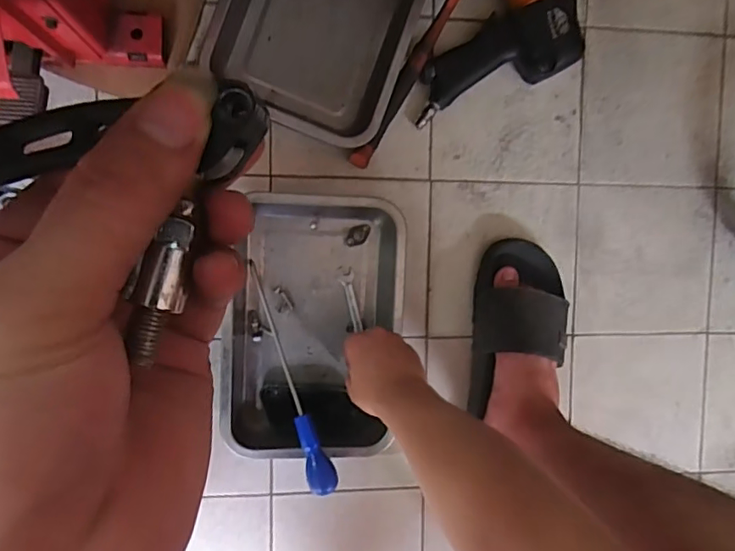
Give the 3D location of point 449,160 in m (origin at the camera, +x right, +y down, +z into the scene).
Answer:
(0.105, -0.147, 0.685)

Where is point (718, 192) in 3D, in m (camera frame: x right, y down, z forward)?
(0.484, -0.114, 0.752)

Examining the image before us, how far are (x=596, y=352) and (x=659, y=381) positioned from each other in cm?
11.1

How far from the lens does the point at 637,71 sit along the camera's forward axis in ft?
2.348

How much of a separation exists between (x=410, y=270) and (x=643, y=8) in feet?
1.549

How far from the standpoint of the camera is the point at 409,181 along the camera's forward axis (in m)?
0.679

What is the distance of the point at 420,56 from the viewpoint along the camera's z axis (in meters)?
0.628

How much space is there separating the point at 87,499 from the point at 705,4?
0.911m

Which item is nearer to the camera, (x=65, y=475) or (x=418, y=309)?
(x=65, y=475)

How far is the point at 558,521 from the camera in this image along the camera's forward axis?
0.286 m

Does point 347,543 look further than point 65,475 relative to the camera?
Yes

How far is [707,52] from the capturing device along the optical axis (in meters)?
0.738

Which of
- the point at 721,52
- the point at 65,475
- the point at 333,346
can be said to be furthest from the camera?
the point at 721,52

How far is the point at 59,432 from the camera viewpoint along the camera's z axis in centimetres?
10.0

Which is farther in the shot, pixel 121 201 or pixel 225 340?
pixel 225 340

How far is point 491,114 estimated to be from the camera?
2.263ft

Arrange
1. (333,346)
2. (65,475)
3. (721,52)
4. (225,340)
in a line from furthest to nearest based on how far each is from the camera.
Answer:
(721,52)
(333,346)
(225,340)
(65,475)

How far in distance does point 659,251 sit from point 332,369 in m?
0.473

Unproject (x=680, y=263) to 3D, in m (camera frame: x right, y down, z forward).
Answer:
(0.430, -0.017, 0.748)

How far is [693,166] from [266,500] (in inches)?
28.52

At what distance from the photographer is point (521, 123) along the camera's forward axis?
0.696 metres

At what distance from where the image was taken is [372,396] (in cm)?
54.6

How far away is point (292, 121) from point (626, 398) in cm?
58.8
